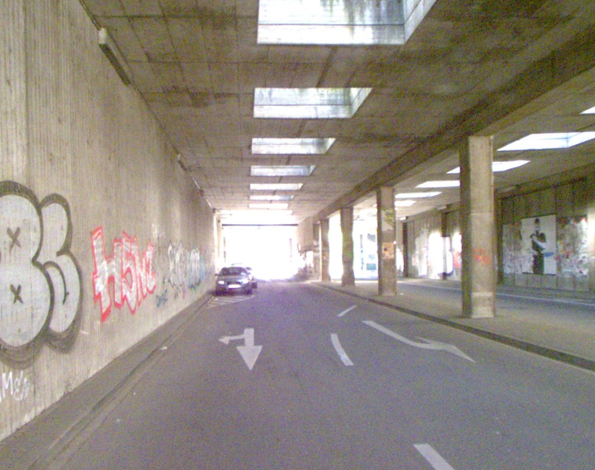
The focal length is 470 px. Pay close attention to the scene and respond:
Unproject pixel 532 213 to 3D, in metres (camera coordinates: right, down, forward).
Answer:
(10.86, -0.91, 23.46)

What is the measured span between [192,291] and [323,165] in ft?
21.8

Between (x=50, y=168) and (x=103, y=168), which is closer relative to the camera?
(x=50, y=168)

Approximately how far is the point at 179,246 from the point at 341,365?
8.34 m

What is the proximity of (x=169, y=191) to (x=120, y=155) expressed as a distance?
491 cm

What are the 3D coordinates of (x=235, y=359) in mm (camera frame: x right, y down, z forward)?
(-1122, 2186, 8046)

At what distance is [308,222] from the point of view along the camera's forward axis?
38782mm

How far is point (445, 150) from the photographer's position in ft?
40.4

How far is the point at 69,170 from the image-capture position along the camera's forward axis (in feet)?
18.1

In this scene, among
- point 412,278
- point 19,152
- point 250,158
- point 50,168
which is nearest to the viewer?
point 19,152

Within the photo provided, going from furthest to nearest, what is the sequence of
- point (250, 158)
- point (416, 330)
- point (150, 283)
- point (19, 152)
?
point (250, 158), point (416, 330), point (150, 283), point (19, 152)

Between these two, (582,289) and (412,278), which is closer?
(582,289)

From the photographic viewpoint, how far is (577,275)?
20.4m

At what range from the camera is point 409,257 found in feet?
133

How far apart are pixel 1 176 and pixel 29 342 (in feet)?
5.20

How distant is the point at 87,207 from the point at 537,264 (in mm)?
21827

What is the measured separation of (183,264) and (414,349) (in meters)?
8.78

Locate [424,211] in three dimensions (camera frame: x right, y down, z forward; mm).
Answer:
(9003, -1635, 35688)

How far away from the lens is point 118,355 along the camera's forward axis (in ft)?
23.6

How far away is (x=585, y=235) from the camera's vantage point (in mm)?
19984

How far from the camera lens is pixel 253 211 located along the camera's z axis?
33.7m

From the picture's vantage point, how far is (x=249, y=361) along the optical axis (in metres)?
7.70

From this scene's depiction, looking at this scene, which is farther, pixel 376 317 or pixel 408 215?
pixel 408 215
